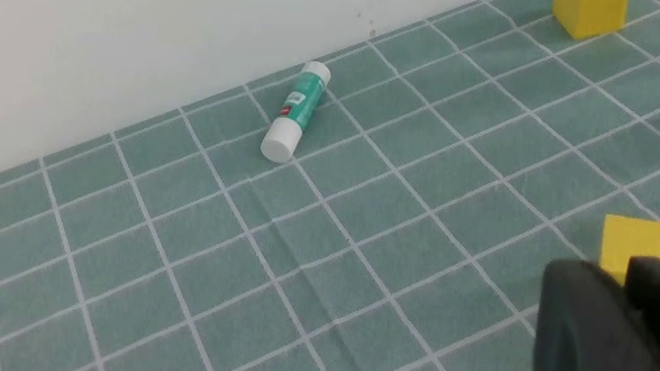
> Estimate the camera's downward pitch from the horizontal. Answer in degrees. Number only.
43
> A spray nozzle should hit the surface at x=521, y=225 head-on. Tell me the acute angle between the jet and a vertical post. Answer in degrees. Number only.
0
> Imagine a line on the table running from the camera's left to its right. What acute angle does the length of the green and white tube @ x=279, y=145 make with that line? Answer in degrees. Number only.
72
